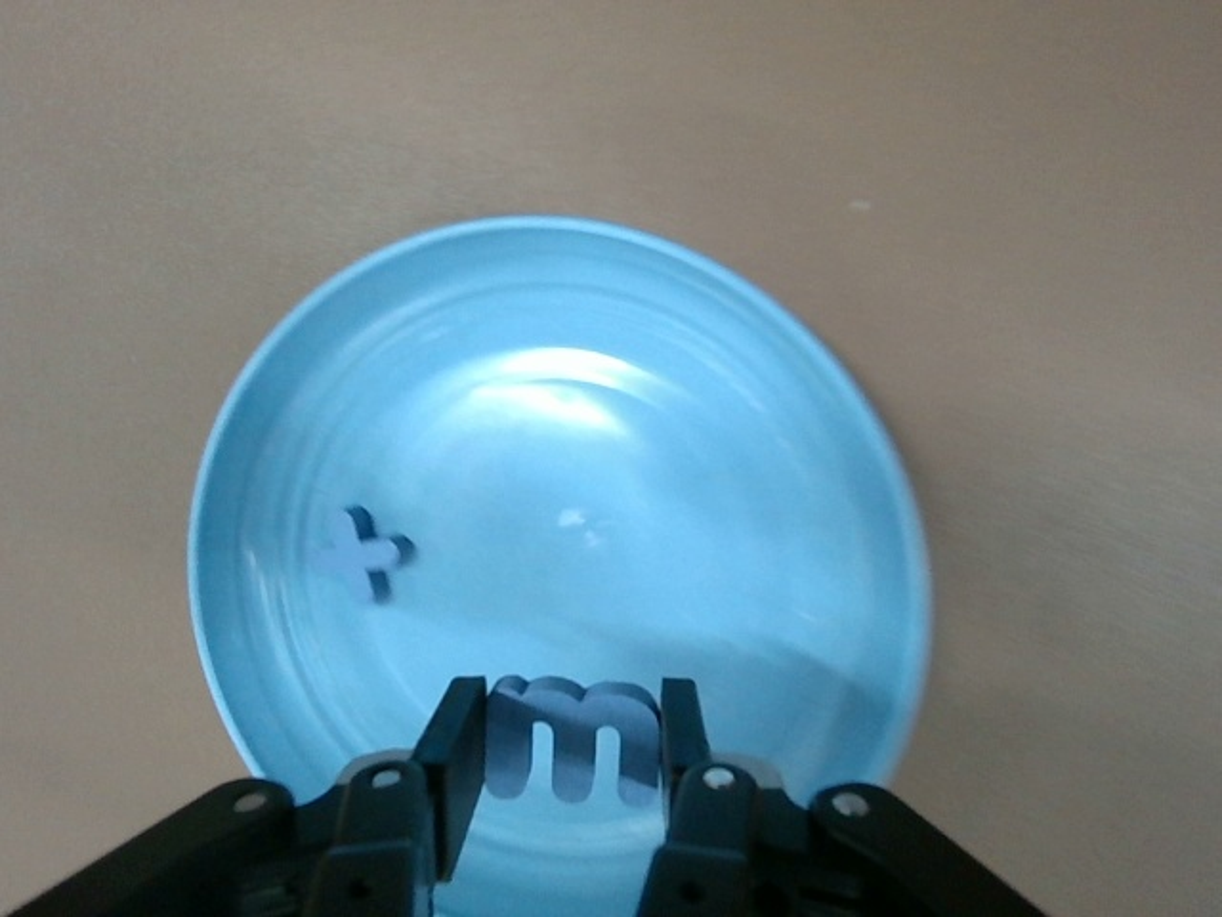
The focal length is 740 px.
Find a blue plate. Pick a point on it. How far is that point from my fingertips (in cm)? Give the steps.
Where the fingertips would meet: at (570, 746), depth ≈ 16.4 cm
Blue plate: at (537, 447), depth ≈ 20.7 cm
Ahead = object depth - fingertip depth = 20.7 - 16.4 = 4.3 cm
Right of the fingertips ≈ -1.2 cm
Down from the fingertips ≈ -6.7 cm
Total distance = sqrt(ahead^2 + right^2 + down^2) = sqrt(4.3^2 + (-1.2)^2 + (-6.7)^2) = 8.1 cm
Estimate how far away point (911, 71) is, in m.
0.187
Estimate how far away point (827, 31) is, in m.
0.189
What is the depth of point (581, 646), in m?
0.213
